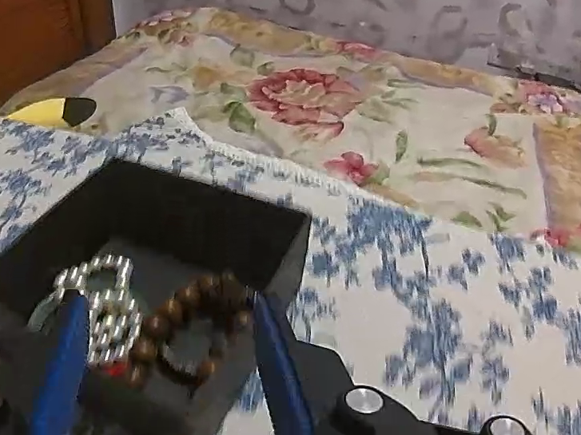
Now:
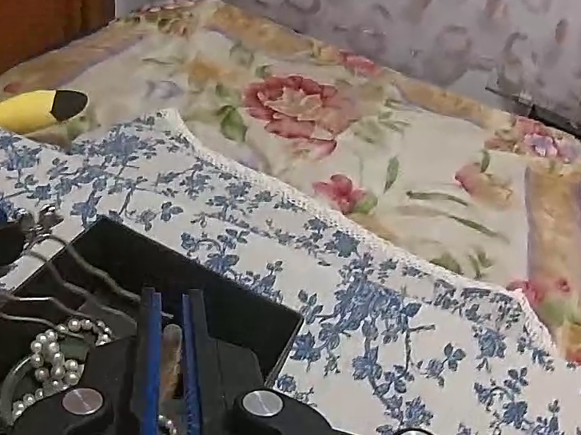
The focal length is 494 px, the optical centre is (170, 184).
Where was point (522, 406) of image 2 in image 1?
[551, 303]
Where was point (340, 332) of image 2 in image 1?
[355, 249]
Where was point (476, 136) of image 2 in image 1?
[481, 103]
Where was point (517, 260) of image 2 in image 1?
[536, 211]
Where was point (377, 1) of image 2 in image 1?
out of view
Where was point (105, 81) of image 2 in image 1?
[112, 90]
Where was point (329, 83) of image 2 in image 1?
[330, 71]
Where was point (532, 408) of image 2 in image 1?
[562, 303]
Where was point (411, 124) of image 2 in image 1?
[416, 100]
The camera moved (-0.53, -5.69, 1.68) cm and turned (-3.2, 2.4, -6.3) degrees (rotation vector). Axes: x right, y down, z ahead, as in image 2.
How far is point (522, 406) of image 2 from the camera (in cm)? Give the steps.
Same point in image 1: (551, 303)
Lens distortion: too large to triangulate
Estimated depth ≈ 23.4 cm
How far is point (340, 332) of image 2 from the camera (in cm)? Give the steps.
Same point in image 1: (355, 249)
Lens distortion: too large to triangulate
Estimated depth ≈ 28.9 cm
